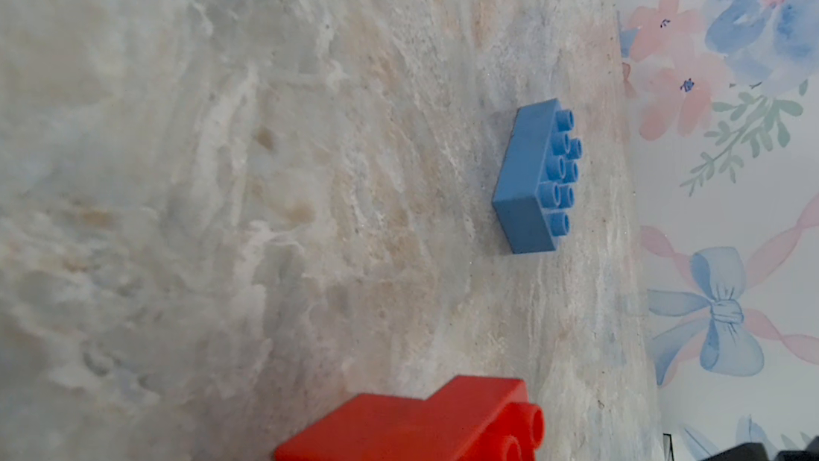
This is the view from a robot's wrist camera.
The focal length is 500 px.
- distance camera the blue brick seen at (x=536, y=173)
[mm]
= 207
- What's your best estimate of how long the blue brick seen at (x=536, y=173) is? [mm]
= 69
